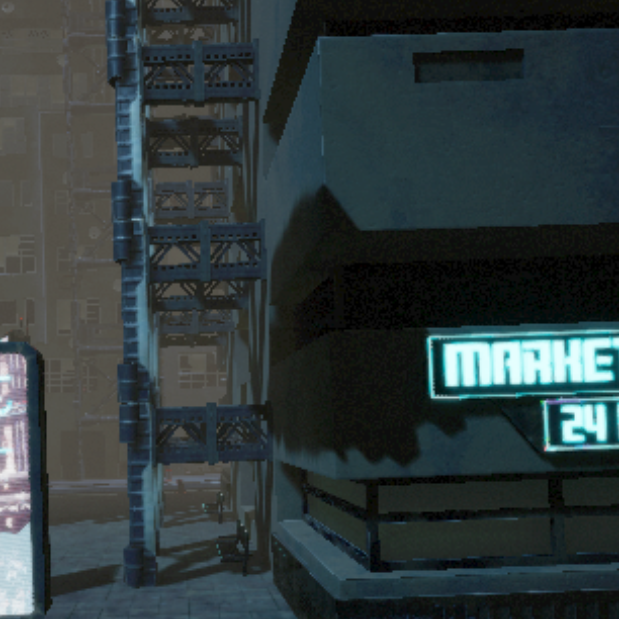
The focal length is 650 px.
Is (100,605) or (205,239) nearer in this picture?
(100,605)

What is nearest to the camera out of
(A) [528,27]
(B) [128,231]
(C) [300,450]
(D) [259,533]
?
(C) [300,450]

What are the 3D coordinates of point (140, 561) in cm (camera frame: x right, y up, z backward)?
(-269, -404, -960)

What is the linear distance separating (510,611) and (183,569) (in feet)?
20.5

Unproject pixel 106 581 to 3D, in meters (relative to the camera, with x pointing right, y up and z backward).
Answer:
(-3.39, -4.57, -9.91)

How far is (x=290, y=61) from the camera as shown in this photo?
9.61m

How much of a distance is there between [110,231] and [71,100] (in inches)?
286

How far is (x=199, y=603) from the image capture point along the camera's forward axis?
872 centimetres

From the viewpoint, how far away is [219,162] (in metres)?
13.9

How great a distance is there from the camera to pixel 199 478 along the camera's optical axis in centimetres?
3013

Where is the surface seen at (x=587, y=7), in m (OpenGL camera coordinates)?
(3.19, 3.52, -9.40)

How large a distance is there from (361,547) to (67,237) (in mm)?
29877

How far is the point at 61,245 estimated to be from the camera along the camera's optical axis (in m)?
33.2

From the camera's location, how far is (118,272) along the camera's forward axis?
3354cm

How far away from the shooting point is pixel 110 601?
8713mm

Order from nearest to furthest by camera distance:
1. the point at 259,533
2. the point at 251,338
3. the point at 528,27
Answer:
1. the point at 528,27
2. the point at 259,533
3. the point at 251,338

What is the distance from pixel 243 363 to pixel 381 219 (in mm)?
10011

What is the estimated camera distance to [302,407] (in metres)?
8.12

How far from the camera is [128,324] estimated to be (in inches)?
406

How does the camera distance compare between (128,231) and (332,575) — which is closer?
(332,575)

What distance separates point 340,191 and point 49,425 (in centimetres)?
2883

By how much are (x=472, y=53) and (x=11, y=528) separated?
48.2 feet

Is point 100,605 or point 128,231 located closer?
point 100,605
